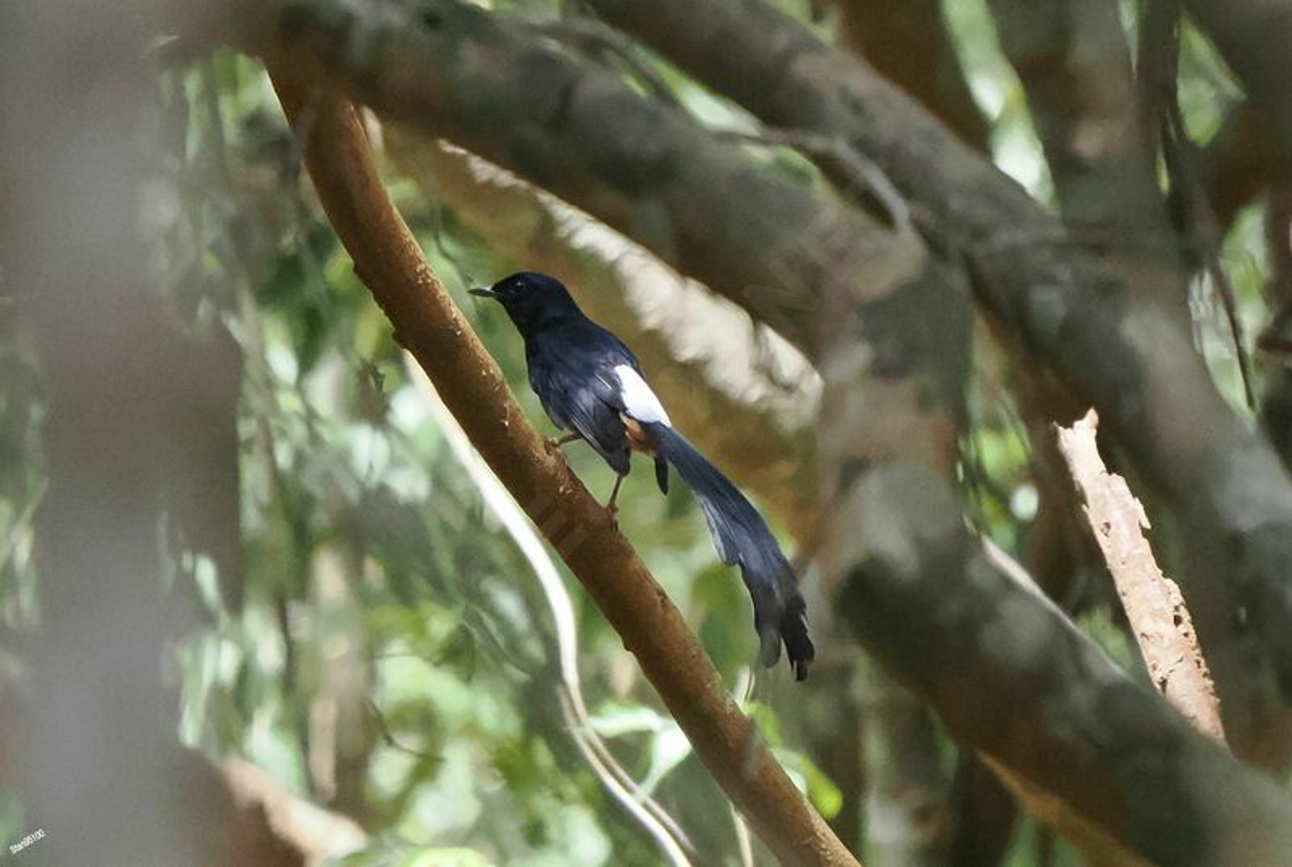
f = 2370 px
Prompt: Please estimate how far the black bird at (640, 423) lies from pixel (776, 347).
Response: 11 centimetres

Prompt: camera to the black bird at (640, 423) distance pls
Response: 119 centimetres

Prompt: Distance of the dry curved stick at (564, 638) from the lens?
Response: 124 centimetres

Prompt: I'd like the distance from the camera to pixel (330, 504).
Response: 120 centimetres

